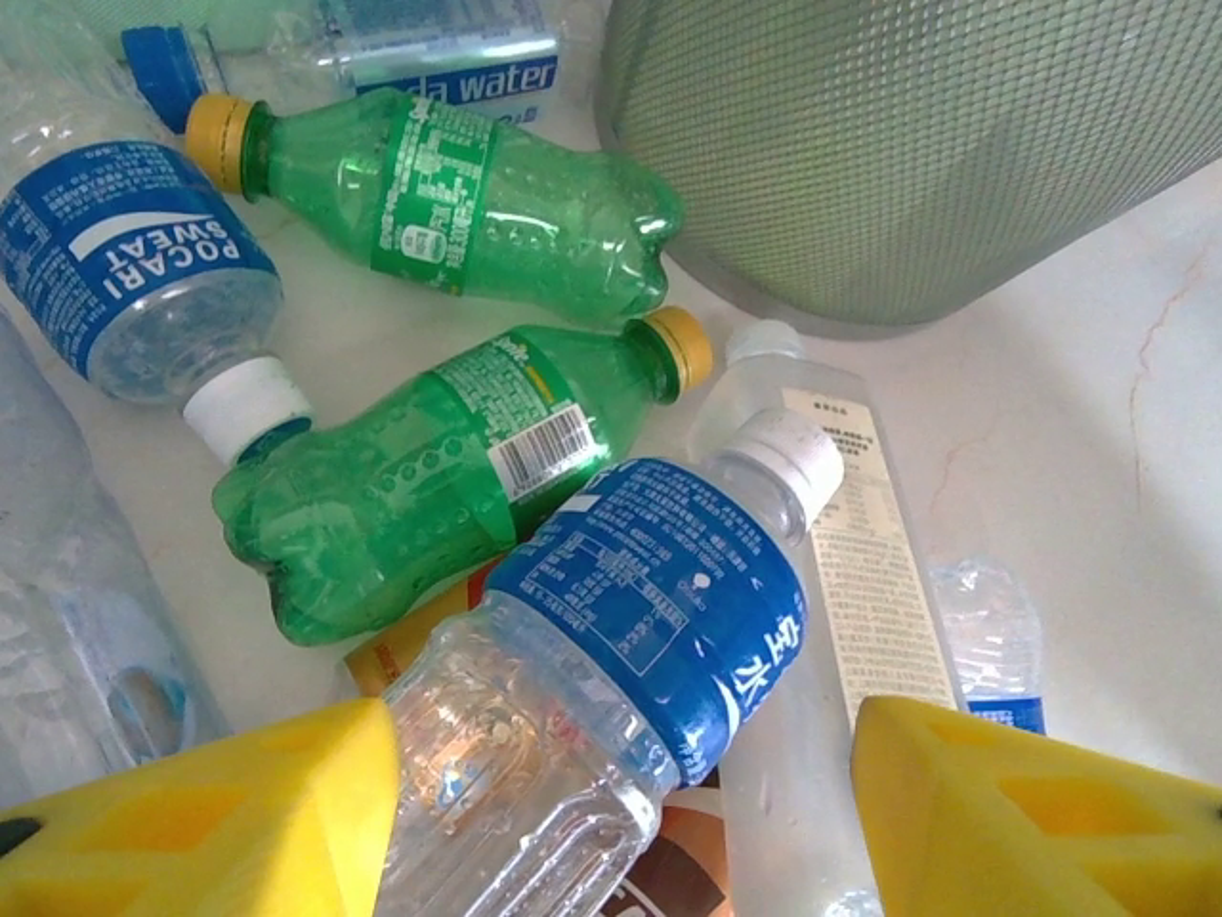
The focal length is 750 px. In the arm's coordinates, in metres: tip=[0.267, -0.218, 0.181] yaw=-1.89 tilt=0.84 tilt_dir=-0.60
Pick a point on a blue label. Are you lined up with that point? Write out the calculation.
Blue label: pixel (650, 633)
Spot straight below the gripper: (539, 736)
Offset right in the picture ≈ 0.019 m
Offset up in the picture ≈ 0.019 m
Picture right, in the arm's axes = (cos(yaw), sin(yaw)) = (cos(-1.89), sin(-1.89)) = (-0.314, -0.949)
Picture up, in the arm's axes = (-sin(yaw), cos(yaw)) = (0.949, -0.314)
Move = offset right × picture right + offset up × picture up = 0.019 × (-0.314, -0.949) + 0.019 × (0.949, -0.314) = (0.012, -0.024) m
Target = tip + move = (0.267, -0.218) + (0.012, -0.024) = (0.279, -0.242) m
Distance to move = √(0.012² + (-0.024)²) = 0.027 m
Lined up (within 0.02 m)? 0.027 ≥ 0.02, so no
